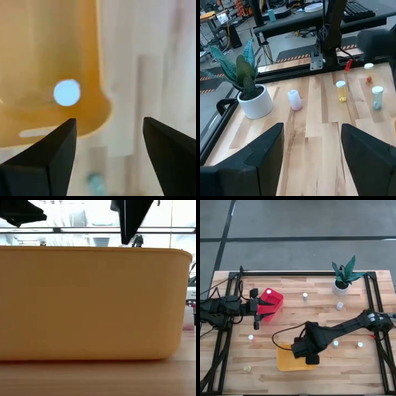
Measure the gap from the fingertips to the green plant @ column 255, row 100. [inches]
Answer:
around 17.5 inches
